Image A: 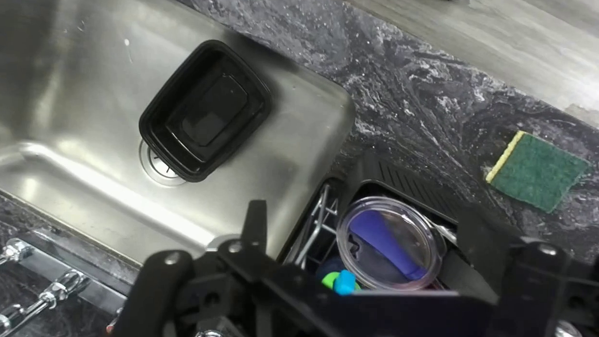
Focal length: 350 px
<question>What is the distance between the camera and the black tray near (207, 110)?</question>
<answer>24.8 inches</answer>
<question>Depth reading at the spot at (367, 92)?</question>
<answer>17.1 inches</answer>
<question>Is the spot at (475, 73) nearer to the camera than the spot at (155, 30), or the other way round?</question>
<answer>the spot at (475, 73)</answer>
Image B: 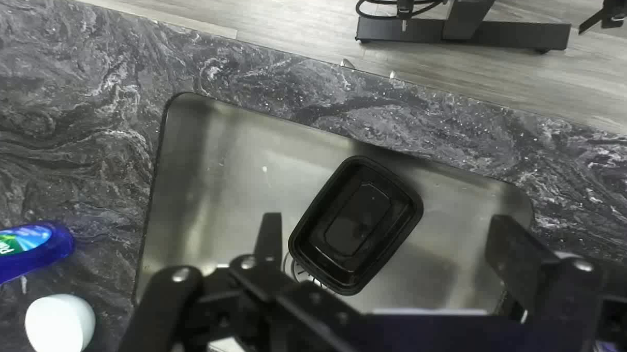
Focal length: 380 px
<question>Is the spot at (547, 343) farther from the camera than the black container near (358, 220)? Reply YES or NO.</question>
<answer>NO</answer>
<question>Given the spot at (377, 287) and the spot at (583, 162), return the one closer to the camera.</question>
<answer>the spot at (583, 162)</answer>
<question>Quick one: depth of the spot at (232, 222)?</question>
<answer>29.3 inches</answer>
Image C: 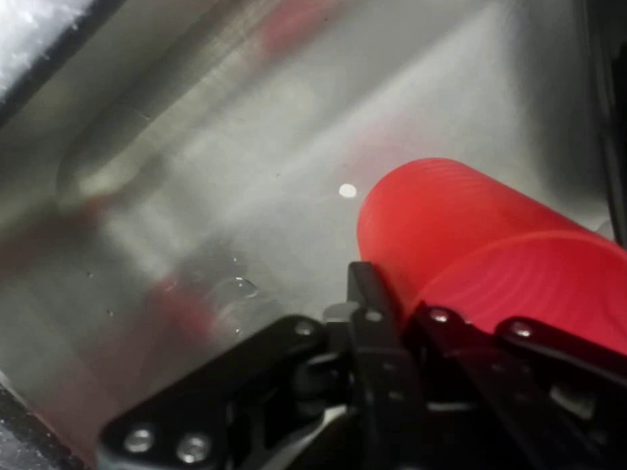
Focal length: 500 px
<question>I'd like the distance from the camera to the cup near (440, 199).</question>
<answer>6.6 inches</answer>
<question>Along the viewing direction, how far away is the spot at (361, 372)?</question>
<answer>3.9 inches</answer>
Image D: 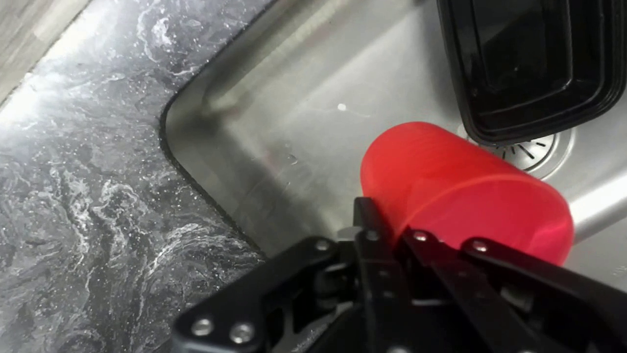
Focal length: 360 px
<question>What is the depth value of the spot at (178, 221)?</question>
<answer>12.8 inches</answer>
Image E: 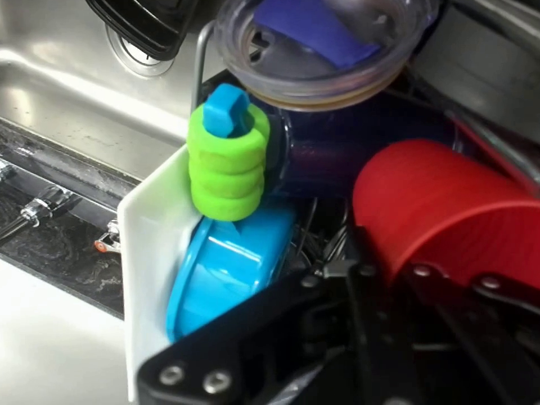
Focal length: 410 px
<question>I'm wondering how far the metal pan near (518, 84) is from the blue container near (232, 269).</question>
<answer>6.1 inches</answer>
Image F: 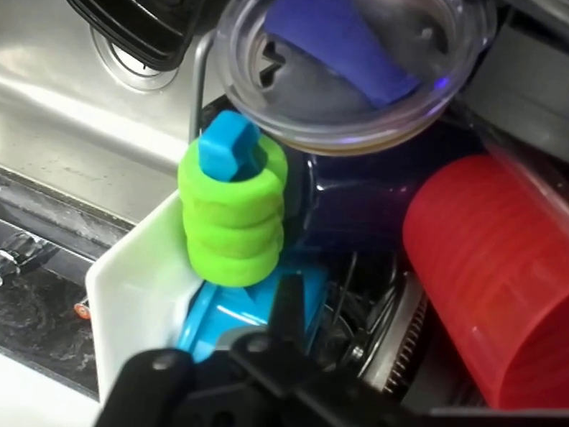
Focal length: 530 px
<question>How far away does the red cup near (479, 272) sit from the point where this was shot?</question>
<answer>6.3 inches</answer>
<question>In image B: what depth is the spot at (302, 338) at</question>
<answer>3.6 inches</answer>
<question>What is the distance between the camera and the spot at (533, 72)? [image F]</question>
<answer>5.1 inches</answer>
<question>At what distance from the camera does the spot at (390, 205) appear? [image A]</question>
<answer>12.7 inches</answer>
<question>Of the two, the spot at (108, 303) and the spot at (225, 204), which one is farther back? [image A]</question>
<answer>the spot at (225, 204)</answer>
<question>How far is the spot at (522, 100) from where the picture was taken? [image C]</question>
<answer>10.4 inches</answer>
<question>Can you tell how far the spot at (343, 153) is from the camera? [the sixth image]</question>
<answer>6.7 inches</answer>
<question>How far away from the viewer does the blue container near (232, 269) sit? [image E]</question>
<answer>8.7 inches</answer>
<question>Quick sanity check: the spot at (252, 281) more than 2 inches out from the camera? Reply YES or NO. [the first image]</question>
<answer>YES</answer>
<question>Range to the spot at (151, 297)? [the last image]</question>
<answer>8.1 inches</answer>
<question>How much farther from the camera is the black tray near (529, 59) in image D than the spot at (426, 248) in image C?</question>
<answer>9.4 inches</answer>
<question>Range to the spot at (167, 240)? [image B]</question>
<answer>28.7 inches</answer>
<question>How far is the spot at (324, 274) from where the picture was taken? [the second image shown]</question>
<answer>26.0 inches</answer>
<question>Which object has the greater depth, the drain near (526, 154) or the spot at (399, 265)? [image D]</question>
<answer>the drain near (526, 154)</answer>
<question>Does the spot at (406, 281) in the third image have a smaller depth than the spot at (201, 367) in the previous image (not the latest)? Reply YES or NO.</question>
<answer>NO</answer>
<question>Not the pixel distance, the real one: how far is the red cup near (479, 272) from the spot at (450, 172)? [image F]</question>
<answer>1.8 inches</answer>
